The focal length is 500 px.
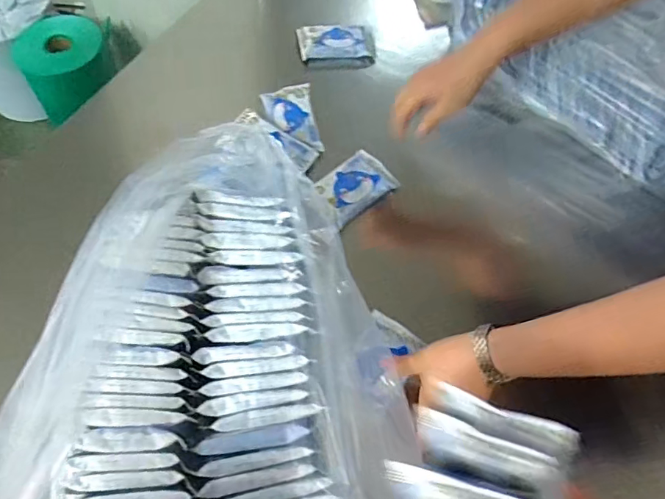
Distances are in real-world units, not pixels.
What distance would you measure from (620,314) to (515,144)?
1.818 feet

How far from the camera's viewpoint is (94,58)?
1.51 meters

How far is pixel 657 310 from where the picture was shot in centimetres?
44.9

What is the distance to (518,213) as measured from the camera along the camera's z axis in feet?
3.33

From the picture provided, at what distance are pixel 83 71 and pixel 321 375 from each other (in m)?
1.47

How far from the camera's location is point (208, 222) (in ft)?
2.06

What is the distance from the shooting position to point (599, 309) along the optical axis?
1.577ft

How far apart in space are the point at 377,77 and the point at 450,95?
43.3cm

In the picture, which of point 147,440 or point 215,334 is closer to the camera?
point 147,440

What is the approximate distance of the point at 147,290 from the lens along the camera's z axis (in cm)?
57.0

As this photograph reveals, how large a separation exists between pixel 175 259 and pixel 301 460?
0.28m

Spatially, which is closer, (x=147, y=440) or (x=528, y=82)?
(x=147, y=440)

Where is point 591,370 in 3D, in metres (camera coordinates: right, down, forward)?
(0.235, 0.111, 0.487)

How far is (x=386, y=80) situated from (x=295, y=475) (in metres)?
0.81

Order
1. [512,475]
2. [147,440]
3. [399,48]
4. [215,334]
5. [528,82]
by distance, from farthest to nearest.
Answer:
[399,48]
[528,82]
[215,334]
[147,440]
[512,475]

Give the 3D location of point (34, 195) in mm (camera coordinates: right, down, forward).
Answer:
(-637, -116, 990)

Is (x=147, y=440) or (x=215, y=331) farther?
(x=215, y=331)

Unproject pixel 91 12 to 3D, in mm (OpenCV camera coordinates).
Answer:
(-821, -804, 1607)

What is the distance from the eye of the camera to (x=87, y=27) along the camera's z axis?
4.827 ft

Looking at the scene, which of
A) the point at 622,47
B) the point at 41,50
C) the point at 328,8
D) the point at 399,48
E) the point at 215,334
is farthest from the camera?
the point at 41,50

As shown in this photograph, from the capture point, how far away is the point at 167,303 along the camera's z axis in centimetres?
57.4

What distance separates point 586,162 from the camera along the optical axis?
903 mm

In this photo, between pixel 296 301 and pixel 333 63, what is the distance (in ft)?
1.77
